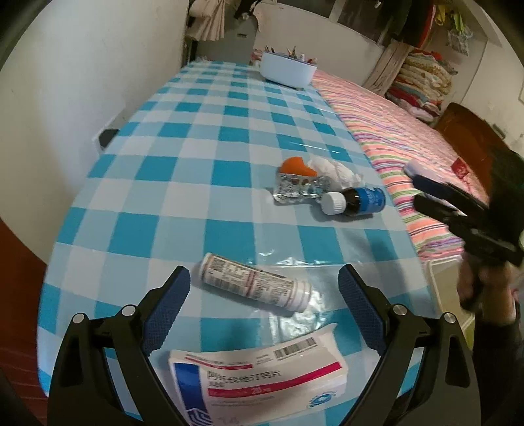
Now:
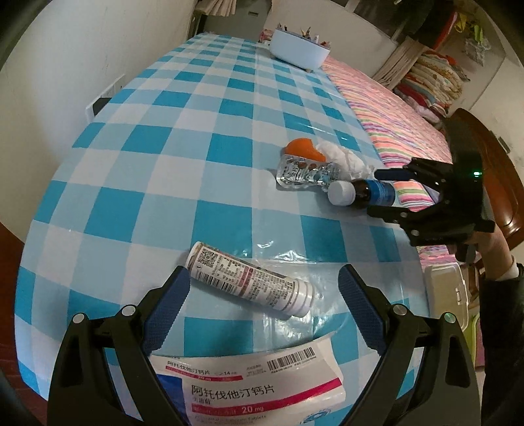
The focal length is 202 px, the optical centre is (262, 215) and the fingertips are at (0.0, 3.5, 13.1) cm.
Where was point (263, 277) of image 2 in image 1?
[265, 278]
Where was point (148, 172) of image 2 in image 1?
[160, 197]
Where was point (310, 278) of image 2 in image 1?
[309, 279]
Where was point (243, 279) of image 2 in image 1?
[248, 281]
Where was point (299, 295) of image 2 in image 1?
[298, 292]
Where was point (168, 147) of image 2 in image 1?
[176, 175]
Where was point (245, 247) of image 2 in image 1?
[250, 256]
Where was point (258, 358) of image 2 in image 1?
[265, 349]
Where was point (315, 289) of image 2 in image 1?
[313, 287]
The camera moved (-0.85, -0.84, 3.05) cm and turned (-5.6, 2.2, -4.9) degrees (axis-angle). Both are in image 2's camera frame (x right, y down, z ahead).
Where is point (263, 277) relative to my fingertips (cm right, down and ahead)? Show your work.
Match in image 1: (265, 278)
Lens distortion: small
Without the rotation = (265, 278) rotated by (5.6, -2.2, 4.9) degrees = (253, 257)
Disparity in y = 257 − 277 = -20 px
Pixels from centre = 257 − 215 = 42 px
Depth = (focal length × move down − pixels from centre × move ahead) ÷ disparity = (202 × (-0.84) − 42 × 3.05) ÷ (-20) = (-169.68 − 128.1) ÷ (-20) = -297.78 ÷ (-20) = 14.9 cm
Right of the camera = (x − centre x) × depth ÷ focal length = (263 − 262) × 14.9 ÷ 202 = 0.1 cm
Down from the camera = (y − centre y) × depth ÷ focal length = (277 − 215) × 14.9 ÷ 202 = 4.6 cm
Offset = (right, down, depth) − fingertips = (0.1, 4.6, 14.9) − (0.0, 3.5, 13.1) = (0.1, 1.1, 1.8) cm
Between the fingers? maybe
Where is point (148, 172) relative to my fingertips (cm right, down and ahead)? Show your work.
Match in image 1: (160, 197)
Lens distortion: too large to triangulate
Depth ≈ 19.4 cm
Right of the camera ≈ -12.7 cm
Down from the camera ≈ -4.8 cm
Offset = (right, down, depth) − fingertips = (-12.7, -4.8, 19.4) − (0.0, 3.5, 13.1) = (-12.7, -8.3, 6.3) cm
Between the fingers? no
